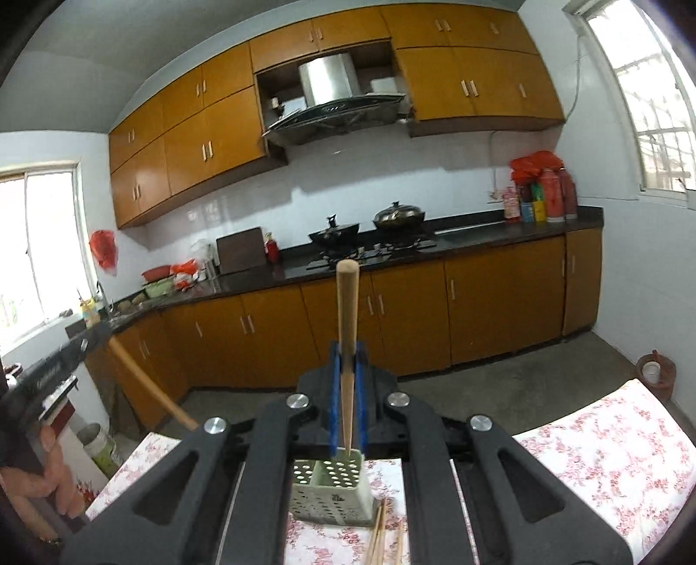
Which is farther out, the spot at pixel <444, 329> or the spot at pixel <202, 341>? the spot at pixel <202, 341>
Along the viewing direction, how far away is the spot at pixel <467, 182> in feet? 5.4 ft
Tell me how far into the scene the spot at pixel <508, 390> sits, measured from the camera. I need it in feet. 3.8 ft
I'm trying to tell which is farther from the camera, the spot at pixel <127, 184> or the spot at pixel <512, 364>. the spot at pixel <127, 184>
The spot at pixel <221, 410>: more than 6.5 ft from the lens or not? no
